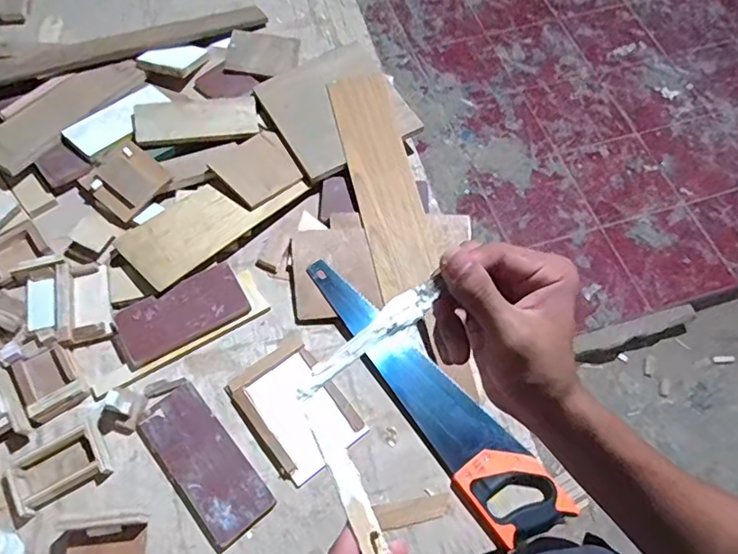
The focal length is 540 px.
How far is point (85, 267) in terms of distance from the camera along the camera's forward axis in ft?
2.886

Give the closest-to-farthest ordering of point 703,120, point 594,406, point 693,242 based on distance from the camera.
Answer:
point 594,406, point 693,242, point 703,120

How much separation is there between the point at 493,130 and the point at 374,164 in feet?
3.414

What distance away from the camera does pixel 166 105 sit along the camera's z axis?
980mm

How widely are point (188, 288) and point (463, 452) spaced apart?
1.620ft

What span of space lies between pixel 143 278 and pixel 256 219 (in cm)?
20.7

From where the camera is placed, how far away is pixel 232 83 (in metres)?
1.100

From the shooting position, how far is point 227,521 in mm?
727

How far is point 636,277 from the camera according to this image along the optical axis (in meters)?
1.588

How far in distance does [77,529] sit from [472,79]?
181.5 cm

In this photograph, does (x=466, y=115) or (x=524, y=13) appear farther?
(x=524, y=13)

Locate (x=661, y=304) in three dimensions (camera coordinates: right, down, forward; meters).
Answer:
(0.854, 0.080, 1.569)

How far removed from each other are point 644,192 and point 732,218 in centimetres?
27.5

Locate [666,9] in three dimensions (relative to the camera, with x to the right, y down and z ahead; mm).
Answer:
(1182, -1064, 2131)

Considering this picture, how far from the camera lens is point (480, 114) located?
74.67 inches

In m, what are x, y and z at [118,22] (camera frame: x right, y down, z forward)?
(-0.550, -0.559, 1.176)

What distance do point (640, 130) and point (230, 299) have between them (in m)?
1.604

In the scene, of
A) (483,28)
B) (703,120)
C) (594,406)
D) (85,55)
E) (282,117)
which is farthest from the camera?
(483,28)

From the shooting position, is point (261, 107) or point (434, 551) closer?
point (434, 551)

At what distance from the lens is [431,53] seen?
79.68 inches

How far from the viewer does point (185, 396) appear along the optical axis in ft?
2.614

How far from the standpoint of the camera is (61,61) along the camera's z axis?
109.0 centimetres

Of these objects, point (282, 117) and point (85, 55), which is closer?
point (282, 117)
